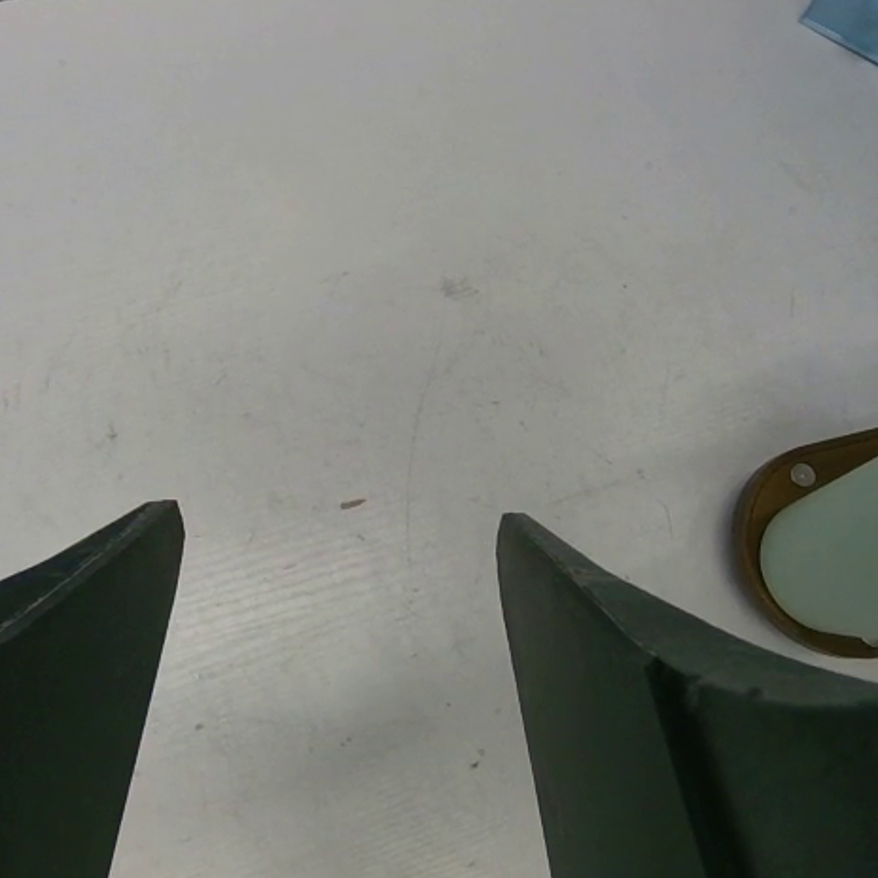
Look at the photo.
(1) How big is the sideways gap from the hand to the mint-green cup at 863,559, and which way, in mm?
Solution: right: 181
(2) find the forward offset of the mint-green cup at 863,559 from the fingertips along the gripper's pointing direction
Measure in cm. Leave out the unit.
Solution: 5.3
